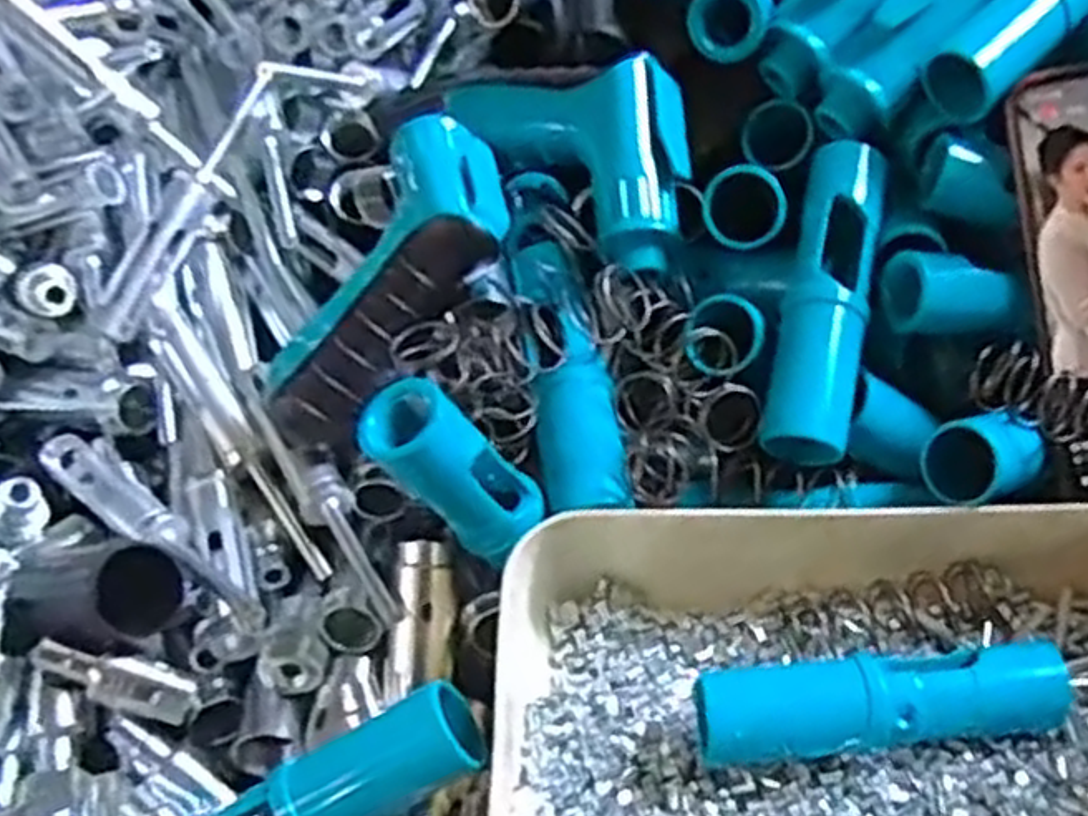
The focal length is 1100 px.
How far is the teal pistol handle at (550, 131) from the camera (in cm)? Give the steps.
Edge pixels: (467, 84), (666, 269)
True size ≈ 10.7 cm
Apparent size = sqrt((666 - 467)^2 + (269 - 84)^2) = 272 px
Distance from the camera = focal length * true size / apparent size = 1100 * 10.7 / 272 = 43.3 cm
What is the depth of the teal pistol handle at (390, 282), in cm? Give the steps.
Edge pixels: (477, 137), (307, 450)
True size ≈ 13.3 cm
Apparent size = sqrt((477 - 307)^2 + (450 - 137)^2) = 356 px
Distance from the camera = focal length * true size / apparent size = 1100 * 13.3 / 356 = 41.1 cm
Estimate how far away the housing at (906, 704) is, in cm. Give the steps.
Edge pixels: (697, 723), (1071, 683)
True size ≈ 12.1 cm
Apparent size = sqrt((1071 - 697)^2 + (723 - 683)^2) = 376 px
Distance from the camera = focal length * true size / apparent size = 1100 * 12.1 / 376 = 35.4 cm
